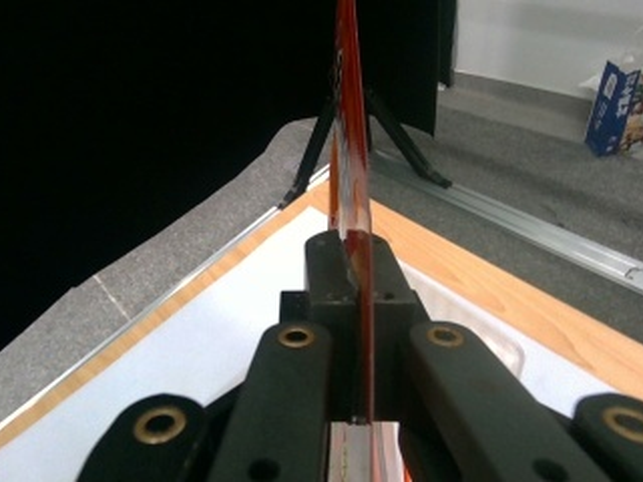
which farther the spot at pixel [103, 71] or the spot at pixel [599, 49]: spot at pixel [599, 49]
camera range to the spot at pixel [105, 187] (centimeters): 113
nearer item, the spot at pixel [250, 141] vs the spot at pixel [63, 33]: spot at pixel [63, 33]
the spot at pixel [525, 167] depth estimate (centimeters): 142
the spot at pixel [183, 209] depth from viewpoint (centimeters): 137
